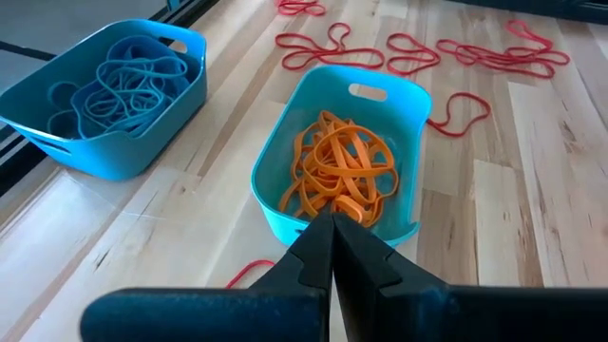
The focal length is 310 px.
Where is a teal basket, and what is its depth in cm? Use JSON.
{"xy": [112, 156], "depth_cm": 21.9}
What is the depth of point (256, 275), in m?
0.209
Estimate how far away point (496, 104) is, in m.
0.331
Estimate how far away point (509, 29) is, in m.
0.437
